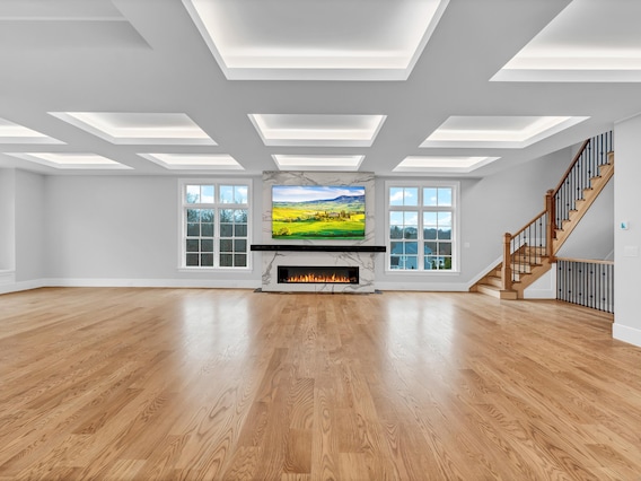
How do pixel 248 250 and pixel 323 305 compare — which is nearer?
pixel 323 305

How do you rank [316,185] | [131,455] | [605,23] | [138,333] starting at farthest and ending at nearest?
[316,185] > [138,333] > [605,23] > [131,455]

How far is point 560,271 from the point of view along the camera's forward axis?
8.35 meters

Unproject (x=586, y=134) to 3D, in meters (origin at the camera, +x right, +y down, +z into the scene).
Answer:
(3.84, -1.53, 5.68)

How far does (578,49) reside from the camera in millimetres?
3707

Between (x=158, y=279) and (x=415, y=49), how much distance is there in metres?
8.13

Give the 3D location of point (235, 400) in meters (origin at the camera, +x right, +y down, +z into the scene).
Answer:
(-0.61, 1.14, 2.77)

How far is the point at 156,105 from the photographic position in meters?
4.67

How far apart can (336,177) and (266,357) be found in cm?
589

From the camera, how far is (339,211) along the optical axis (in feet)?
29.6

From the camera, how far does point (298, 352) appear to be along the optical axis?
3984 mm

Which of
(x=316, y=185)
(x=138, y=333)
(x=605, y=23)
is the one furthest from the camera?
(x=316, y=185)

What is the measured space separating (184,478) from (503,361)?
3117 mm

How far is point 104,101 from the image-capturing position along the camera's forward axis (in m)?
4.51

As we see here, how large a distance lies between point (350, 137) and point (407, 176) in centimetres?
307

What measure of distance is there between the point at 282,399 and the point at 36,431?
150 centimetres

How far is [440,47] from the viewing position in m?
3.18

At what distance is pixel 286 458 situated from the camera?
2020 millimetres

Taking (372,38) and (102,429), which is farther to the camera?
(372,38)

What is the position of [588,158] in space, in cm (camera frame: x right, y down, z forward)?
(542, -166, 794)

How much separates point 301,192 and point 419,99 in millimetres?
4936

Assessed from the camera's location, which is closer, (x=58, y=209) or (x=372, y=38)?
(x=372, y=38)

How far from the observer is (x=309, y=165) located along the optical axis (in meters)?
8.69
